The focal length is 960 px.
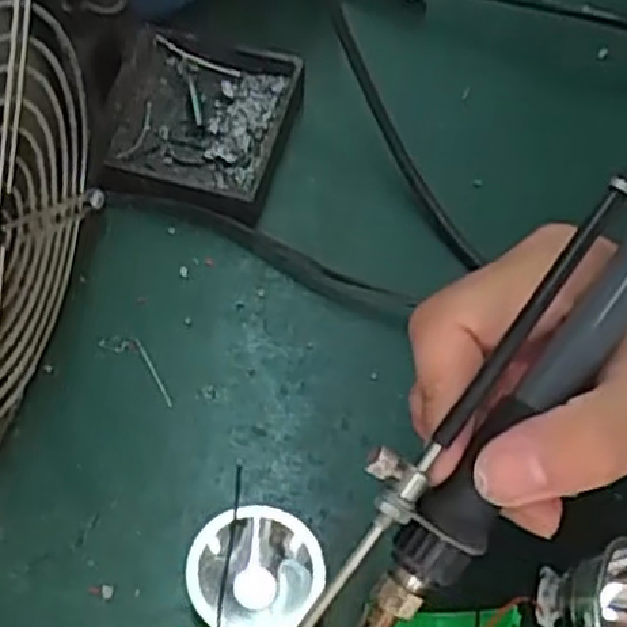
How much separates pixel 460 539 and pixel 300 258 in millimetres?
160

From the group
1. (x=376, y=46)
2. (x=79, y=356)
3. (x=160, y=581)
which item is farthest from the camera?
(x=376, y=46)

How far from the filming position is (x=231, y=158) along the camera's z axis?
1.278 ft

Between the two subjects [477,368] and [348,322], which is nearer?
[477,368]

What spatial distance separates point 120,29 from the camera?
1.229 feet

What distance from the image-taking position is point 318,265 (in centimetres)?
37.5

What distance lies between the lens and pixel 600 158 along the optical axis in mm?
490

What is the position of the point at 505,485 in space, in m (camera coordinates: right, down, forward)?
(0.047, 0.043, 0.239)

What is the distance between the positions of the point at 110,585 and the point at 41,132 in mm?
150

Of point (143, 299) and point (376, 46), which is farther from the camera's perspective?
point (376, 46)

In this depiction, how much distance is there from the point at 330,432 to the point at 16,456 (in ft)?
0.38

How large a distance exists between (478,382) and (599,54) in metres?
0.23

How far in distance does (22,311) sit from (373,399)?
0.429ft

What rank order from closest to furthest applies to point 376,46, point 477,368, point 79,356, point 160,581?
1. point 477,368
2. point 160,581
3. point 79,356
4. point 376,46

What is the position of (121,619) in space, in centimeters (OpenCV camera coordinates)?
(-6.5, 10.4, 31.2)

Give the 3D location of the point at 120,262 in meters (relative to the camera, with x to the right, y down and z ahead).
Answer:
(-0.076, -0.019, 0.376)

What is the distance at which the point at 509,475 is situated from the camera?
238 mm

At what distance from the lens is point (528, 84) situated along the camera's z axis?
453mm

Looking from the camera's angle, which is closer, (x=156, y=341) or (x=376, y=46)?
(x=156, y=341)

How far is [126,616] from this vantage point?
313mm

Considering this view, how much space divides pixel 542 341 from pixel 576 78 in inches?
8.74

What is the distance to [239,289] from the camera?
0.38 metres

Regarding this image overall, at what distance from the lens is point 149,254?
379mm
